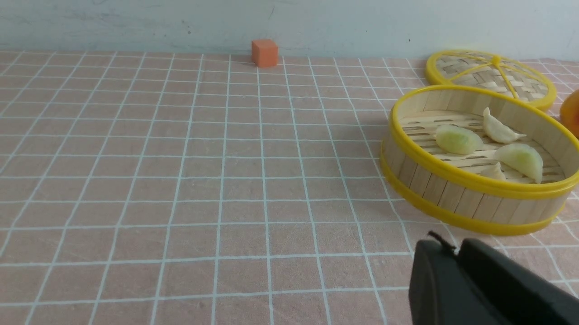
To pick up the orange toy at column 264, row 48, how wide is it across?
4.3 centimeters
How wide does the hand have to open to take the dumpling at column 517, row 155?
3.0 centimeters
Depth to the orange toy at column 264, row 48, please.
67.6 centimeters
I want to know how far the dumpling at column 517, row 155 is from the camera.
45.9 centimeters
